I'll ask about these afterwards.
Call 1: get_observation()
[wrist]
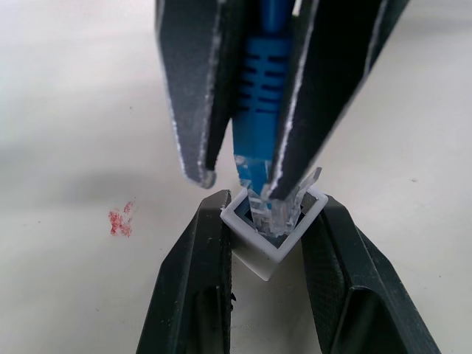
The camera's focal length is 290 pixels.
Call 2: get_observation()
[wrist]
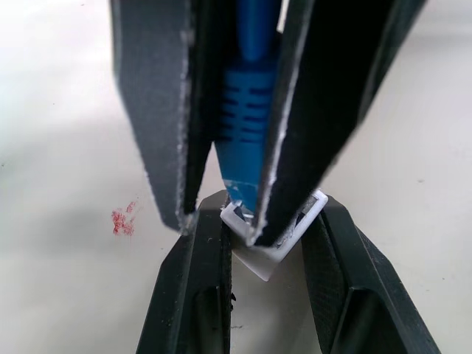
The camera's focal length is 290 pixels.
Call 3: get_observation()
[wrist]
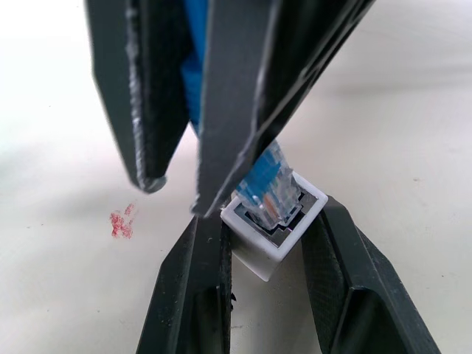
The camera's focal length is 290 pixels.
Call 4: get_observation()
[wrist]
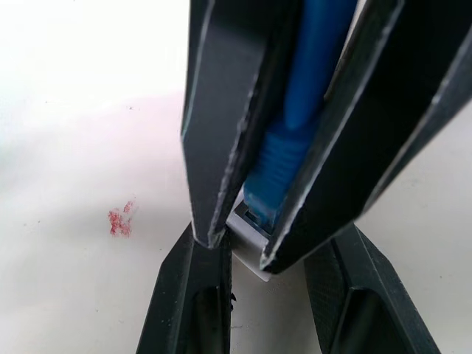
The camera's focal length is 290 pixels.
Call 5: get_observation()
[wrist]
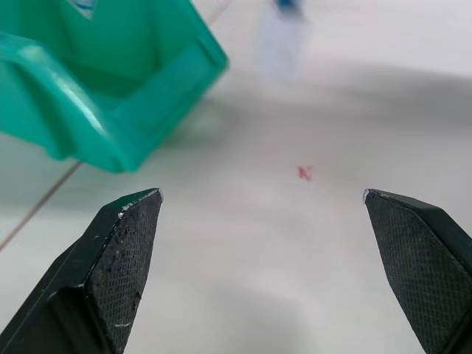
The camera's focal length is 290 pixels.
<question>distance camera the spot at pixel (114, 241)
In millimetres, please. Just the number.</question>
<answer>65</answer>
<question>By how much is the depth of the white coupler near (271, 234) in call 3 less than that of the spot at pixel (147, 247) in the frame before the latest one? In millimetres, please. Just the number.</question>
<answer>20</answer>
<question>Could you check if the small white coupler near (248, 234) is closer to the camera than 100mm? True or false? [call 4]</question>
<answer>True.</answer>
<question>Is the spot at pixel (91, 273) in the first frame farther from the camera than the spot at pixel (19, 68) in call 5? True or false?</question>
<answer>False.</answer>
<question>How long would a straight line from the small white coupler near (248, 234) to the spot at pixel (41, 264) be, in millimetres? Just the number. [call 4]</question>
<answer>69</answer>
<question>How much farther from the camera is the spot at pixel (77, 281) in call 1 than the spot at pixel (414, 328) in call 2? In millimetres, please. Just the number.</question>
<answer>37</answer>
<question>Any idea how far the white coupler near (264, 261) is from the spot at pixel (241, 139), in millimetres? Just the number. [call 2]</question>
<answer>39</answer>
